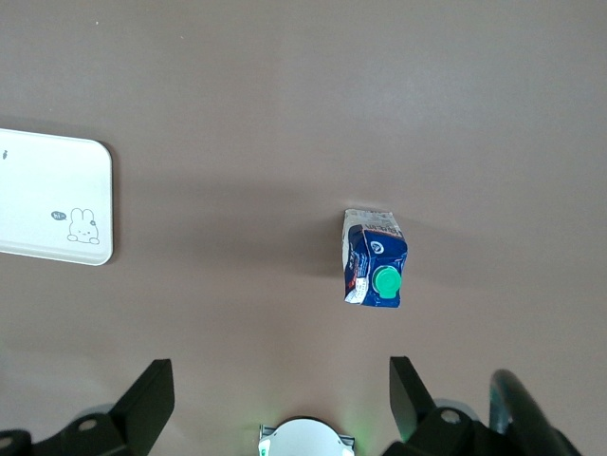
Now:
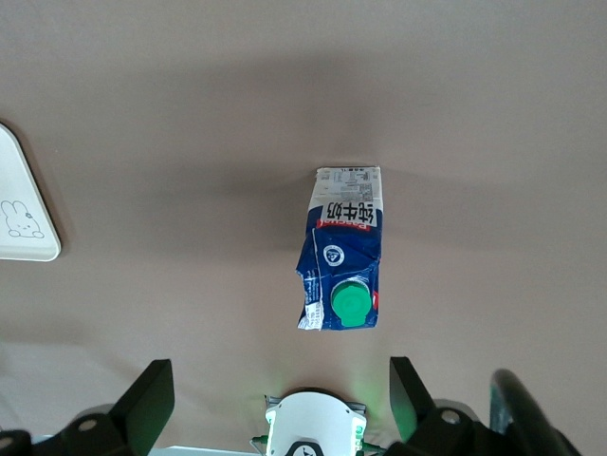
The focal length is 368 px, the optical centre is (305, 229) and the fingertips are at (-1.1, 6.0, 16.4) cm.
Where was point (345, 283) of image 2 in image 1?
[383, 267]
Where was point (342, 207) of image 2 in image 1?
[375, 226]
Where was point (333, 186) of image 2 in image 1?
[361, 218]
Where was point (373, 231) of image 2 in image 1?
[400, 238]
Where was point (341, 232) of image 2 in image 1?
[380, 235]
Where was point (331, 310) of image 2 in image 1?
[372, 285]
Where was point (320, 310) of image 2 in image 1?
[365, 283]
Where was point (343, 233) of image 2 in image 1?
[381, 236]
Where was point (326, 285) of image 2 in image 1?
[372, 265]
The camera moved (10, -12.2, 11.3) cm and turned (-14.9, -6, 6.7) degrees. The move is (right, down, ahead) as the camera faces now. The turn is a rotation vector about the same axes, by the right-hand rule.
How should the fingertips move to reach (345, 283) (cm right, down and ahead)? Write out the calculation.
Same point in image 1: (383, 267)
Lens distortion: small
Corrected for the turn = (383, 267) rotated by (14.9, 6, -6.7) degrees = (424, 158)
Disparity in y = 158 - 283 = -125 px
Pixels from centre = 158 - 229 = -71 px
Depth = (focal length * move down - pixels from centre * move ahead) / disparity = (368 * (-12.2) - (-71) * 11.3) / (-125) = (-4489.6 - (-802.3)) / (-125) = -3687.3 / (-125) = 29.5 cm
Right of the camera = (x - centre x) * depth / focal length = (345 - 305) * 29.5 / 368 = 3.2 cm
Down from the camera = (y - centre y) * depth / focal length = (283 - 229) * 29.5 / 368 = 4.3 cm
From the fingertips = (right, down, depth) - fingertips = (3.2, 4.3, 29.5) - (-1.1, 6.0, 16.4) = (4.3, -1.7, 13.1) cm
Between the fingers? no
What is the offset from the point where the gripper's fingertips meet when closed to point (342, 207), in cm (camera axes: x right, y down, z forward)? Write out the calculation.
Same point in image 1: (375, 226)
Lens distortion: small
Corrected for the turn = (375, 226) rotated by (14.9, 6, -6.7) degrees = (413, 115)
Disparity in y = 115 - 207 = -92 px
Pixels from centre = 115 - 229 = -114 px
Depth = (focal length * move down - pixels from centre * move ahead) / disparity = (368 * (-12.2) - (-114) * 11.3) / (-92) = (-4489.6 - (-1288.2)) / (-92) = -3201.4 / (-92) = 34.8 cm
Right of the camera = (x - centre x) * depth / focal length = (342 - 305) * 34.8 / 368 = 3.5 cm
Down from the camera = (y - centre y) * depth / focal length = (207 - 229) * 34.8 / 368 = -2.1 cm
From the fingertips = (right, down, depth) - fingertips = (3.5, -2.1, 34.8) - (-1.1, 6.0, 16.4) = (4.6, -8.1, 18.4) cm
Between the fingers? no
